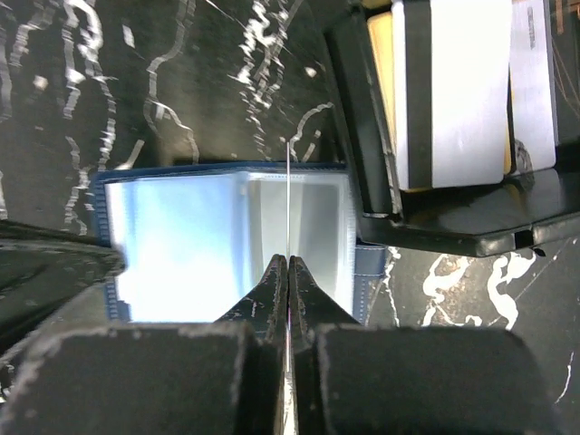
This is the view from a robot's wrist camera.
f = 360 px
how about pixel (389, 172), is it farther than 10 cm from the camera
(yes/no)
yes
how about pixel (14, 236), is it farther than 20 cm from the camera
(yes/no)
no
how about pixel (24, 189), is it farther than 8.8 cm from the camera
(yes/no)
yes
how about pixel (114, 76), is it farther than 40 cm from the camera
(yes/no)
no
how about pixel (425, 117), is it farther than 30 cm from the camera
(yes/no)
no
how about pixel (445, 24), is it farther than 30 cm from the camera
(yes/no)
no
